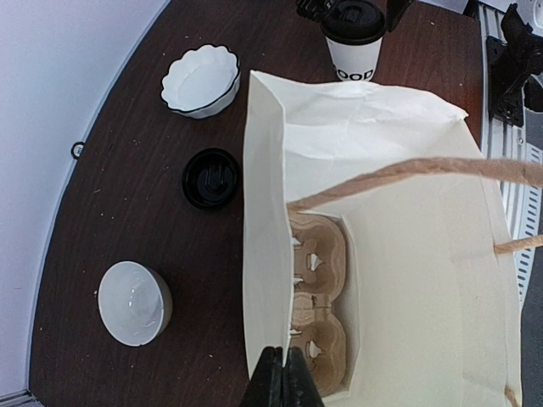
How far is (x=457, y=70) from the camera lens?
38.5cm

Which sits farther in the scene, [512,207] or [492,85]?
[492,85]

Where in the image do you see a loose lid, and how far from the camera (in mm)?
(211, 178), 404 mm

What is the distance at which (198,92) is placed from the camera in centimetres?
44.3

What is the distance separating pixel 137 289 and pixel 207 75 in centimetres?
36.9

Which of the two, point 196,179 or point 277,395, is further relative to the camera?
point 196,179

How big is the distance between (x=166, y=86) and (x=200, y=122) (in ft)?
0.294

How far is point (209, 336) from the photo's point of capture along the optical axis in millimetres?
371

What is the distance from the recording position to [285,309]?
0.094m

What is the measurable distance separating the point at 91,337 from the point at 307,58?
61.7 cm

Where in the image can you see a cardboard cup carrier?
(317, 314)

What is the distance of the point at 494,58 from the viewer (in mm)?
362

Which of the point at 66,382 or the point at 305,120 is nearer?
the point at 305,120

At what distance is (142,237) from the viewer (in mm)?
418

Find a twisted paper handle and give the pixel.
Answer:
[408,174]

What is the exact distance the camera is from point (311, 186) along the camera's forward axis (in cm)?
22.2

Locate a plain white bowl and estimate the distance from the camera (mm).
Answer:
(132, 302), 377 mm

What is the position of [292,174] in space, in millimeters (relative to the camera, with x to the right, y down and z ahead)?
(9, -27, 201)

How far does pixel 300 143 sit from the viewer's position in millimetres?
164

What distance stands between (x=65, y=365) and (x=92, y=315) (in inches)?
6.03

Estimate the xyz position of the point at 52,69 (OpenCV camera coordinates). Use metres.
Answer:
(-0.429, -0.269, 0.376)
